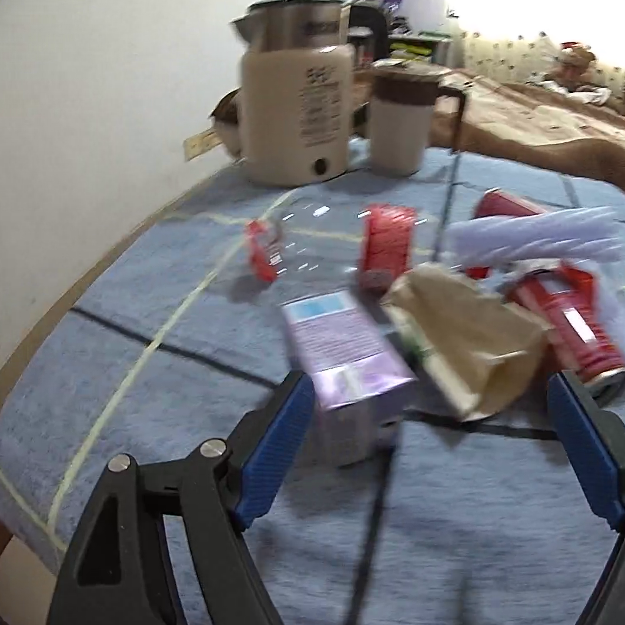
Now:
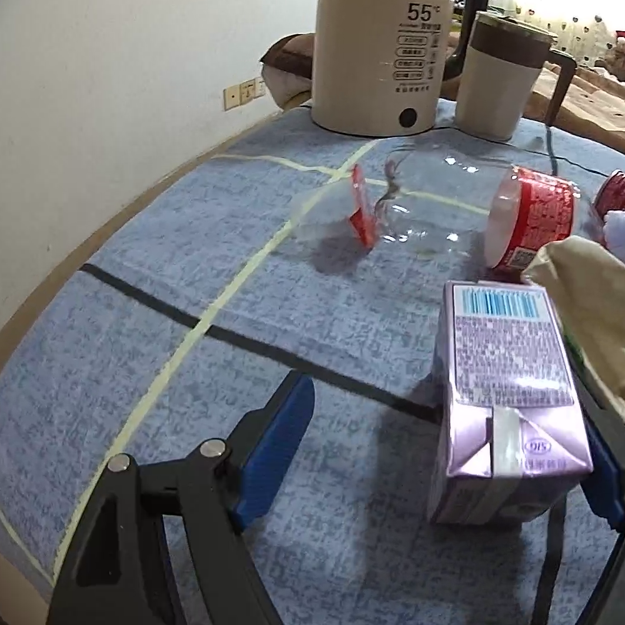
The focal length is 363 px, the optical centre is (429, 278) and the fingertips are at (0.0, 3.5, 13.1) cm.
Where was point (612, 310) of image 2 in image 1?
[462, 319]
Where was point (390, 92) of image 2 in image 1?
[300, 147]
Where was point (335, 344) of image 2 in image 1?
[239, 350]
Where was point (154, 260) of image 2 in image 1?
[121, 301]
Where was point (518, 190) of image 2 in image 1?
[365, 225]
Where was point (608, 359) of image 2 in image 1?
[466, 361]
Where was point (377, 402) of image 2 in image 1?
[263, 386]
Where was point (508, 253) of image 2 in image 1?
[363, 275]
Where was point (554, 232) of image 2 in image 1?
[397, 253]
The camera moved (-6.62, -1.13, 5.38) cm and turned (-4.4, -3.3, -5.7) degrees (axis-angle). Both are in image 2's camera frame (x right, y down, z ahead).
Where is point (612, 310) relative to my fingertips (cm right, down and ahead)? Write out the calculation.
Same point in image 1: (462, 319)
Lens distortion: too large to triangulate
Depth by eye: about 15.2 cm
Right of the camera: about 8.5 cm
Down from the camera: about 1.5 cm
From the fingertips = (right, down, depth) - fingertips = (8.5, 1.5, 15.2) - (0.0, 3.5, 13.1) = (8.5, -2.0, 2.1) cm
Is that point where the fingertips would close? no
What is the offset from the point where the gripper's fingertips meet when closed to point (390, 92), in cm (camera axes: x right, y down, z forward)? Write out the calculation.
Same point in image 1: (300, 147)
Lens distortion: too large to triangulate
Depth by eye: about 30.0 cm
Right of the camera: about -3.6 cm
Down from the camera: about -17.1 cm
From the fingertips = (right, down, depth) - fingertips = (-3.6, -17.1, 30.0) - (0.0, 3.5, 13.1) = (-3.6, -20.6, 16.9) cm
Is that point where the fingertips would close? no
